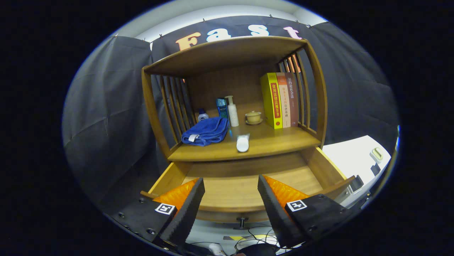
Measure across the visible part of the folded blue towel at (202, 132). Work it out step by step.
Actual size ≈ 20.8 cm
Opposite edges: (181, 138), (228, 126)
Apparent size = √((228 − 181)² + (138 − 126)²) = 49 px
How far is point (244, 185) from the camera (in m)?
0.36
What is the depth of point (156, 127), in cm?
34.8
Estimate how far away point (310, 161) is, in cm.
34.4
